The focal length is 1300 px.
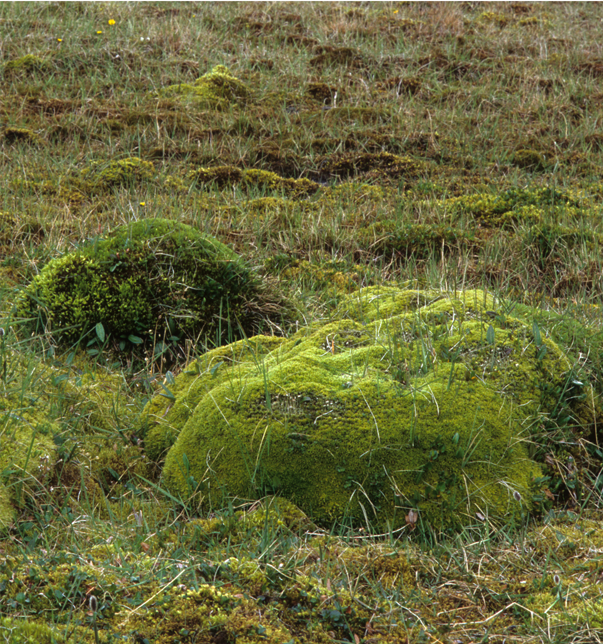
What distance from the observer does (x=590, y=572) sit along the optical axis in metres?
4.90

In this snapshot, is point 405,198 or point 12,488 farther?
point 405,198

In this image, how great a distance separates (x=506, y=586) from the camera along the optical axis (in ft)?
16.1

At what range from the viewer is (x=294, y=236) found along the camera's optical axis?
38.6 feet

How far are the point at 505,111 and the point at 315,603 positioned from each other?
14.1 meters

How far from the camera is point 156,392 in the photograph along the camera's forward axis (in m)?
7.71

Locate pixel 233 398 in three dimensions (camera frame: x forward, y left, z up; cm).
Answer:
(637, 33, -37)

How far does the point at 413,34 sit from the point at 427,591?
1846 cm

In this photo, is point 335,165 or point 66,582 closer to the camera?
point 66,582

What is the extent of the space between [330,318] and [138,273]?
56.1 inches

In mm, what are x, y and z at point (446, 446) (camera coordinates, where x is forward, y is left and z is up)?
(5926, -663, -571)

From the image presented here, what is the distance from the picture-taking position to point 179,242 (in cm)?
898

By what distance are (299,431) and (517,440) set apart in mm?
1029

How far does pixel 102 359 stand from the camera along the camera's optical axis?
8.34 meters

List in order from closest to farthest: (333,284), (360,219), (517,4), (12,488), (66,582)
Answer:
1. (66,582)
2. (12,488)
3. (333,284)
4. (360,219)
5. (517,4)

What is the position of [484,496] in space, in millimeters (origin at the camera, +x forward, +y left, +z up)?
(5797, -820, -782)

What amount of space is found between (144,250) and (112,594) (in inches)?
185

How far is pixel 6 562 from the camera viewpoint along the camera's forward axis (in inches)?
188

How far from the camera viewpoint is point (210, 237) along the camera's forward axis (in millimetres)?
9336

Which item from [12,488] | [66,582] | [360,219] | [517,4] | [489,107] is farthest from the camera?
[517,4]

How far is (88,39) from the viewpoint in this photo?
2002 centimetres

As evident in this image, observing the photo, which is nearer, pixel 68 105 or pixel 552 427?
pixel 552 427

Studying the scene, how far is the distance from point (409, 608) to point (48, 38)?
55.3ft
